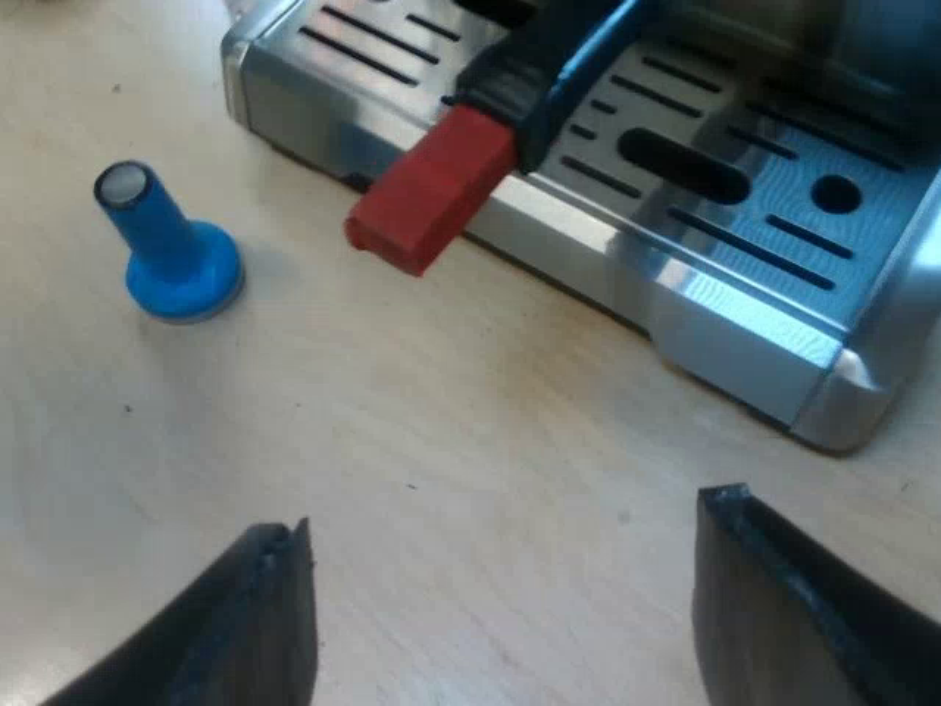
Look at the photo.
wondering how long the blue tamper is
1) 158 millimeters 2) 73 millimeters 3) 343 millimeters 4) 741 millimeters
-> 2
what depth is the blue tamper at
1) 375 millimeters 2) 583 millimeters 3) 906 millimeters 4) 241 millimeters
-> 1
